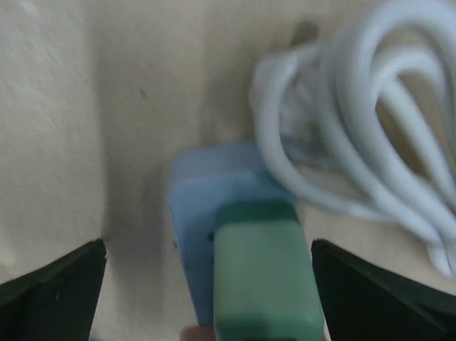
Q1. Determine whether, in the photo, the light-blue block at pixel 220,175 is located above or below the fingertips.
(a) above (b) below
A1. a

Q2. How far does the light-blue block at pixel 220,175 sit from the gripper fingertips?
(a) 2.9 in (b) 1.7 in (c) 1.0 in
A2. b

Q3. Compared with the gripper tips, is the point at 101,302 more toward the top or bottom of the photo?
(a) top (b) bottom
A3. b

